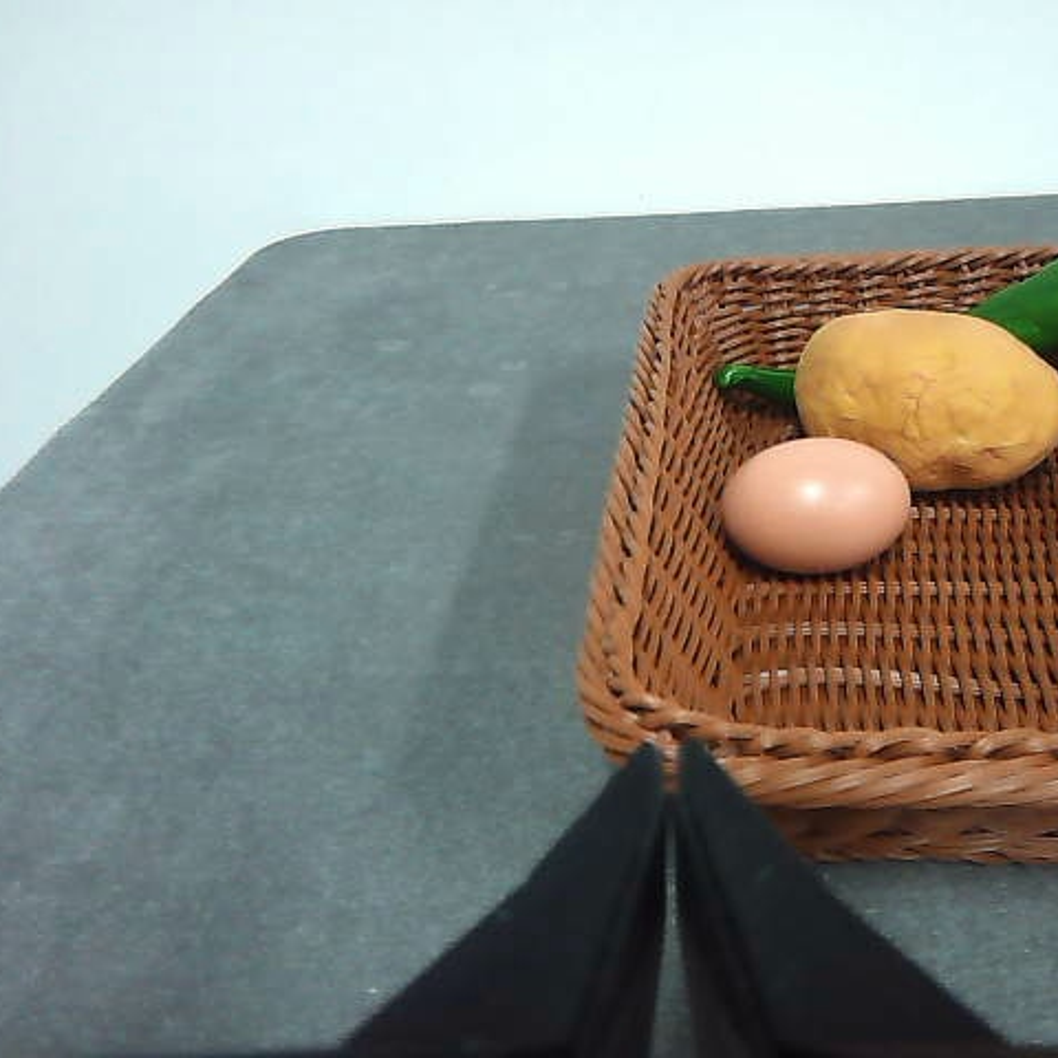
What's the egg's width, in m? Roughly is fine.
0.04 meters
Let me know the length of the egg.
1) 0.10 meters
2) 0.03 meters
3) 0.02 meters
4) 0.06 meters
4
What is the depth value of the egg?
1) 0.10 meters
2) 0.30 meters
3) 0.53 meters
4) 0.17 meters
2
